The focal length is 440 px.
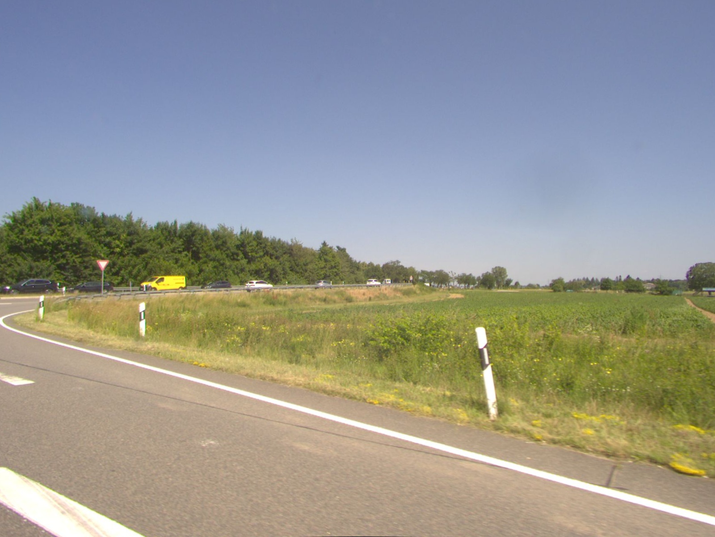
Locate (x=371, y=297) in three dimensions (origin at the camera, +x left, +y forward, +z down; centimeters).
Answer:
(-235, 7329, 474)

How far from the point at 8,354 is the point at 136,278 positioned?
5148cm

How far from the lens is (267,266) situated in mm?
76555

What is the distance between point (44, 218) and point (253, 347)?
50.1 metres

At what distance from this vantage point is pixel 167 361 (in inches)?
333

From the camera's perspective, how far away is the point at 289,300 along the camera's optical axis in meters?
55.2

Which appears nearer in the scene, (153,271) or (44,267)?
(44,267)

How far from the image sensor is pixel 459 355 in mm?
9090

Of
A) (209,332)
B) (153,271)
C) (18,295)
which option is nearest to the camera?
(209,332)

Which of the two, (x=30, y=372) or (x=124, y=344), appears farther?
(x=124, y=344)

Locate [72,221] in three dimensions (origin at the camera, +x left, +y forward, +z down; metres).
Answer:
(33.30, 51.39, -5.25)

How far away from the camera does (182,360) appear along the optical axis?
28.2ft

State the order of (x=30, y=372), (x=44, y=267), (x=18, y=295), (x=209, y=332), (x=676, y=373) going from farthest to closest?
(x=44, y=267) > (x=18, y=295) > (x=209, y=332) > (x=30, y=372) > (x=676, y=373)

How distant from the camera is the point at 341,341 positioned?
11352mm

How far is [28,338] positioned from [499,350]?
1221 cm

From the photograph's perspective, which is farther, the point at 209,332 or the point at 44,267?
the point at 44,267

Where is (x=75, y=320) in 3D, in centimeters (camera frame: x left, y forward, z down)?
(1234, 1919, 220)

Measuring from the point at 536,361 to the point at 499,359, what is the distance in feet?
2.06

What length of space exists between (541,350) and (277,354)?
574cm

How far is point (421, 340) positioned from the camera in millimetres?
9802

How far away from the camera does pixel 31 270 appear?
4724 cm

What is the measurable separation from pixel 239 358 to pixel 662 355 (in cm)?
801

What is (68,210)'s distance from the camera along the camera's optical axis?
50.6 m
